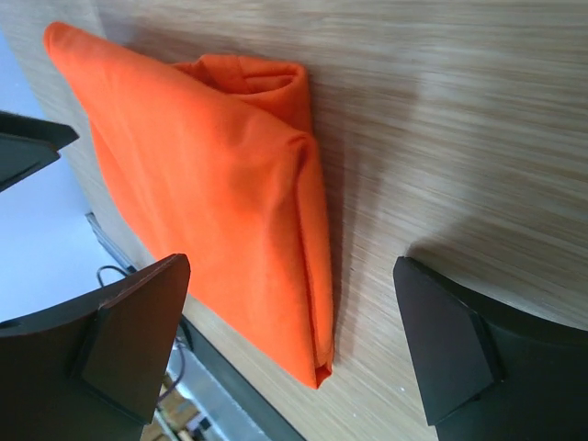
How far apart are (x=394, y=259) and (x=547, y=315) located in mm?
57

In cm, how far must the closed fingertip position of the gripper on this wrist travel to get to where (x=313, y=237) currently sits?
1.5

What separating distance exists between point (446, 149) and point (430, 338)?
0.059 meters

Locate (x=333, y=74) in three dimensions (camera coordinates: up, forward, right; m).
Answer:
(0.053, 0.130, 0.014)

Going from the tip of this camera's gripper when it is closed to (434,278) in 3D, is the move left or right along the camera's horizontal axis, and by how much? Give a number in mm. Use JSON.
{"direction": "right", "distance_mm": 46}

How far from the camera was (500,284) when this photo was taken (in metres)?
0.122

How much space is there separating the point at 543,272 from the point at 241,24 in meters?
0.147

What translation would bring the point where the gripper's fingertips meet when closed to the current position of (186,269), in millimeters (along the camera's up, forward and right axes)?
(-3, 1, -43)

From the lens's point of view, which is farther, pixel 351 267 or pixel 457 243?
pixel 351 267

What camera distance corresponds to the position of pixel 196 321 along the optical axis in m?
0.497

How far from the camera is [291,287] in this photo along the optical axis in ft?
0.543

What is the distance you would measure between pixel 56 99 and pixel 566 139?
0.550 m

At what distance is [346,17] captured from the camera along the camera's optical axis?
115mm

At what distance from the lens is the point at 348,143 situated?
0.141 meters

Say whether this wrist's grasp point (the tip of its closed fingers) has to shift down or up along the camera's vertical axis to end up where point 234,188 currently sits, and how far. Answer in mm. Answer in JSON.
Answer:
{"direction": "up", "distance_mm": 30}

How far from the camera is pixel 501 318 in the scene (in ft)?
0.267

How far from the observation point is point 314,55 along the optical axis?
0.132 metres

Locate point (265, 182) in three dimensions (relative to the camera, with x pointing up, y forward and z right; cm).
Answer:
(1.4, 13.1, -1.1)

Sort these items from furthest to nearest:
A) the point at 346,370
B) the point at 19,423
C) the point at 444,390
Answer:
the point at 346,370 → the point at 444,390 → the point at 19,423

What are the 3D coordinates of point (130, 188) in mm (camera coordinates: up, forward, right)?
(23, 263, -122)

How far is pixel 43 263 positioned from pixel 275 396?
63.2 centimetres

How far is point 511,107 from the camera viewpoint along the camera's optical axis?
0.094 m

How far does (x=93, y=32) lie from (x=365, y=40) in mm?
251

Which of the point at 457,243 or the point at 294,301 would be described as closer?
the point at 457,243

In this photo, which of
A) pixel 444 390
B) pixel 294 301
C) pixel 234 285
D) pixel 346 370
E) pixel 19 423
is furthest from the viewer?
pixel 346 370

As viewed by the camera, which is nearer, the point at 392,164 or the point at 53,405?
the point at 53,405

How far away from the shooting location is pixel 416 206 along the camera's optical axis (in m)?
0.131
